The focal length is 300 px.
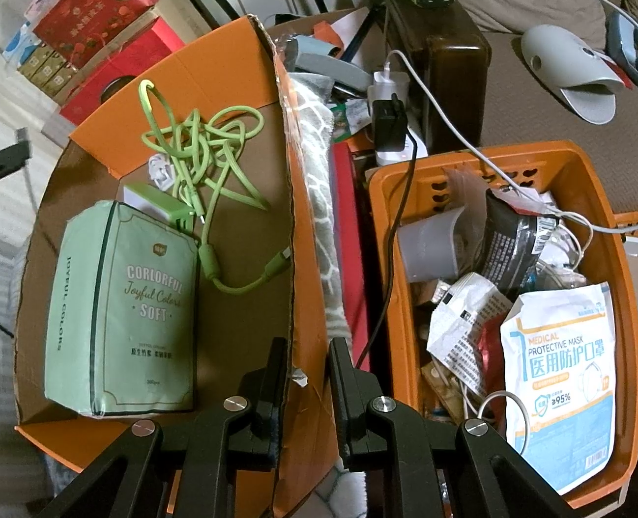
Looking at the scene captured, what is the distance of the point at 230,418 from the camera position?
0.231 ft

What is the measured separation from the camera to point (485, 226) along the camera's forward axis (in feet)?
0.70

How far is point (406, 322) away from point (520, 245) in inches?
4.27

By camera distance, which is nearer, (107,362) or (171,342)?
(107,362)

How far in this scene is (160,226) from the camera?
0.17m

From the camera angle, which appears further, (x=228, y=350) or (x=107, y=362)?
(x=228, y=350)

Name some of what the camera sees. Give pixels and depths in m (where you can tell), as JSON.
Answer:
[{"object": "green tissue pack", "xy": [123, 306], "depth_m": 0.135}, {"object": "mask bag", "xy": [560, 384]}]

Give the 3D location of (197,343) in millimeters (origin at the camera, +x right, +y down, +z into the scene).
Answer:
(-84, 58, 191)

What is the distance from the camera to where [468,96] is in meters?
0.29

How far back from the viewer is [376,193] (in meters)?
0.27

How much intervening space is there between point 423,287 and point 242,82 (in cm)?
23.8

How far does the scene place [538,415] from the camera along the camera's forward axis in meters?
0.15

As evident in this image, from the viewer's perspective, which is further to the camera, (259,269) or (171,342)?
(259,269)

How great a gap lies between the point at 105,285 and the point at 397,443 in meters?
0.15

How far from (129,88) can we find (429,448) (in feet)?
1.03

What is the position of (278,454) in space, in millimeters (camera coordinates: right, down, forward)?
(-10, 53, 69)

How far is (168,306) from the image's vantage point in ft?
0.55

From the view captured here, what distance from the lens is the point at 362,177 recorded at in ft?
1.39
